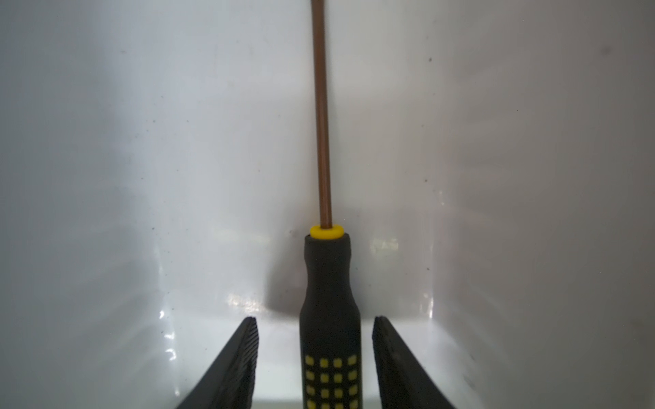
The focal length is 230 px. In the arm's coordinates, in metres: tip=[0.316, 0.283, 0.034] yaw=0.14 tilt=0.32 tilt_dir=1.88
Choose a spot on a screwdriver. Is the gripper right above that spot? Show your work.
Screwdriver: pixel (331, 330)
Going straight down, the gripper lands at: (319, 329)
Gap right in the picture: about 0.005 m
Gap up in the picture: about 0.005 m
Picture right, in the arm's axes = (cos(yaw), sin(yaw)) = (cos(0.14), sin(0.14)) = (0.990, 0.140)
Picture up, in the arm's axes = (-sin(yaw), cos(yaw)) = (-0.140, 0.990)
Move = gap right * picture right + gap up * picture up = 0.005 * (0.990, 0.140) + 0.005 * (-0.140, 0.990) = (0.004, 0.006) m
Target = tip + move = (0.316, 0.283) + (0.004, 0.006) = (0.320, 0.289) m
Distance to move = sqrt(0.004^2 + 0.006^2) = 0.007 m
Lined up (within 0.02 m)? 0.007 < 0.02, so yes
